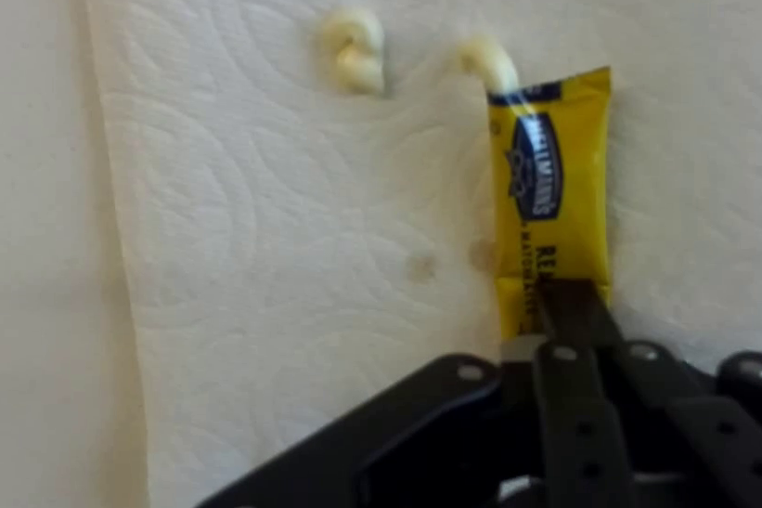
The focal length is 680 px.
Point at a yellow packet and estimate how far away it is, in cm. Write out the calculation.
Position in the image: (547, 118)
Endpoints: (495, 205), (604, 201)
Size in pixels = sqrt((604 - 495)^2 + (205 - 201)^2) = 109 px
True size ≈ 2.5 cm
Depth = focal length * true size / size in pixels = 680 * 2.5 / 109 = 15.6 cm
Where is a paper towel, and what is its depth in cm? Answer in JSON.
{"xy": [761, 6], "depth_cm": 13.7}
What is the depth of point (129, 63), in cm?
15.5
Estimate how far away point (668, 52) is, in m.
0.15
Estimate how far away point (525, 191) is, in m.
0.15
